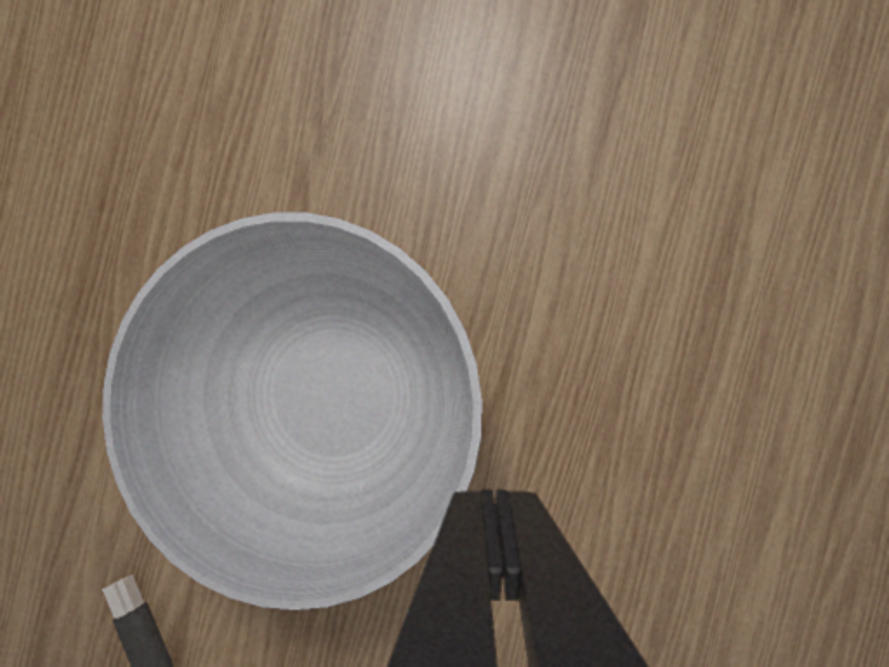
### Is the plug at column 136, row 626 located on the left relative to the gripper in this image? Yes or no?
Yes

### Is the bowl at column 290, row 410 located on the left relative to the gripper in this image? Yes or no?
Yes

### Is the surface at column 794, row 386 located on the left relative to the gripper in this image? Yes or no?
No

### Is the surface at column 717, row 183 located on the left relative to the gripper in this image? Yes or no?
No

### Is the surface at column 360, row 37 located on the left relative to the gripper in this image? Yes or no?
Yes

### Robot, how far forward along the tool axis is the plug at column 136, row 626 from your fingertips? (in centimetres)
Along the gripper's pointing direction, the plug at column 136, row 626 lies ahead of the fingertips by 9 centimetres.

